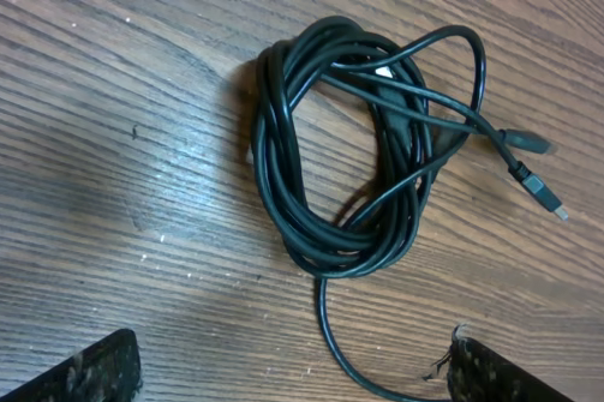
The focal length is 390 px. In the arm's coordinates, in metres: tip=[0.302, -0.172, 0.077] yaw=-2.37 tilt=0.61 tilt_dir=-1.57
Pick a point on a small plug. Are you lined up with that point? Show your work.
Small plug: at (532, 184)
Where the gripper would land if lowered straight down: (213, 285)
Gap right in the picture ≈ 0.163 m
Gap up in the picture ≈ 0.049 m
Picture right, in the arm's axes = (cos(yaw), sin(yaw)) = (cos(-2.37), sin(-2.37)) = (-0.717, -0.697)
Picture up, in the arm's axes = (-sin(yaw), cos(yaw)) = (0.697, -0.717)
Move = gap right * picture right + gap up * picture up = 0.163 * (-0.717, -0.697) + 0.049 * (0.697, -0.717) = (-0.083, -0.149) m
Goal = tip + move = (0.302, -0.172) + (-0.083, -0.149) = (0.219, -0.321) m
Length of the move = sqrt((-0.083)^2 + (-0.149)^2) = 0.171 m
Lined up (within 0.02 m)? 0.171 >= 0.02, so no
